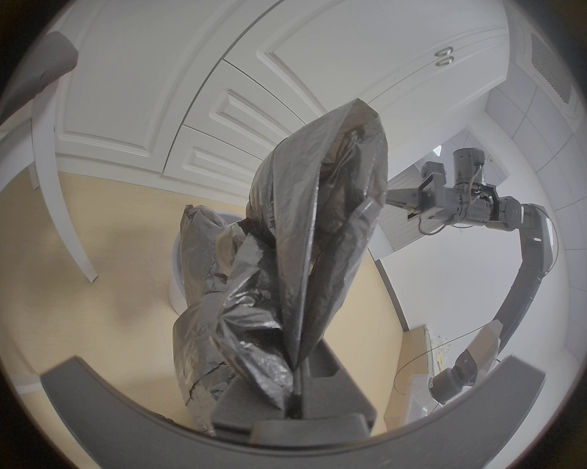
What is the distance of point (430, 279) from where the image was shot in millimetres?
1654

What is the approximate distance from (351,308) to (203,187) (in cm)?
112.7

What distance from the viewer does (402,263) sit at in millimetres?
1892

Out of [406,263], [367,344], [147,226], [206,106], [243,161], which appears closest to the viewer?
[206,106]

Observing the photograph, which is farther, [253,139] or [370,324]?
[370,324]

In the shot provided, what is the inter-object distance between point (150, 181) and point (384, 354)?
188.2cm

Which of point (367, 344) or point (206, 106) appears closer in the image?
point (206, 106)

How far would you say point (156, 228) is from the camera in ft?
1.261

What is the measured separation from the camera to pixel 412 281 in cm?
178.7

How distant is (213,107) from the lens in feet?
0.964

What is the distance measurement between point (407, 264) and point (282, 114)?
230.2cm

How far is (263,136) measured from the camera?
1.391ft

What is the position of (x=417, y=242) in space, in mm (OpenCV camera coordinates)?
(1676, 96, 1783)

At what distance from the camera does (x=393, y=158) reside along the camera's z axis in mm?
734

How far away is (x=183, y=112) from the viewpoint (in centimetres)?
27.1

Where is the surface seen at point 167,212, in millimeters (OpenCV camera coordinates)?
(-406, -73, 431)

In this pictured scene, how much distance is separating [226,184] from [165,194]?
0.225 meters

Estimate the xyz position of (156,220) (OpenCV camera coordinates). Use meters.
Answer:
(-0.415, -0.045, 0.392)

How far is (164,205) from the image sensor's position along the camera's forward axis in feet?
1.423

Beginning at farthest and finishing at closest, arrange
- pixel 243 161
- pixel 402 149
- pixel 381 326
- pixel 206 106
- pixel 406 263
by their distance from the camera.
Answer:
pixel 406 263 > pixel 381 326 > pixel 402 149 > pixel 243 161 > pixel 206 106

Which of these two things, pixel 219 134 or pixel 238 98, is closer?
pixel 238 98

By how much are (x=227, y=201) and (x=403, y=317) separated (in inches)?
98.79

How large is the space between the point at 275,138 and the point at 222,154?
6.71 inches
